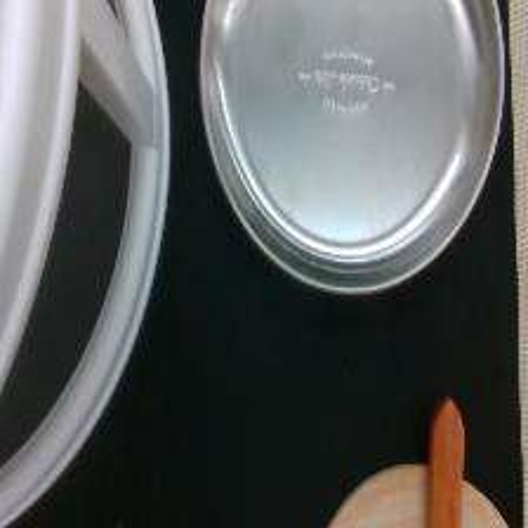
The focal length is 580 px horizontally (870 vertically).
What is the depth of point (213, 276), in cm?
33.0
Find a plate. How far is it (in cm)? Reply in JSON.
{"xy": [354, 130], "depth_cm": 33.3}
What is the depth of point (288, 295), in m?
0.329
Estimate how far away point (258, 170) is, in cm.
33.0
